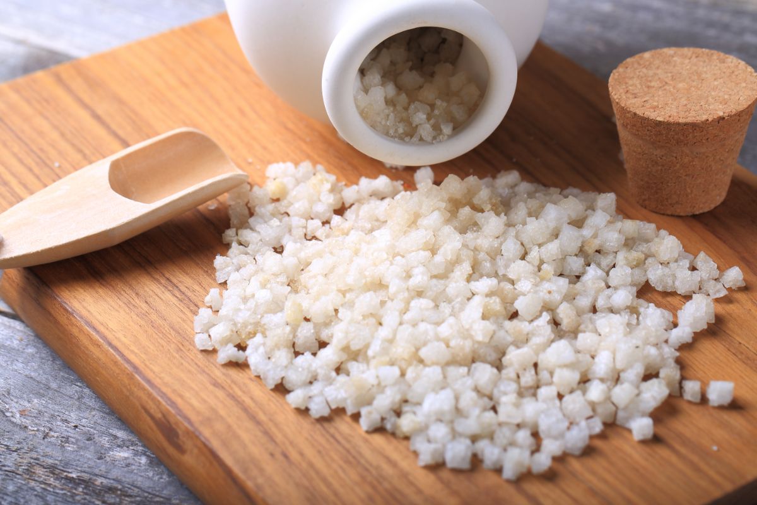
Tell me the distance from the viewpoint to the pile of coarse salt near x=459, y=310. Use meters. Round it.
0.34 m.
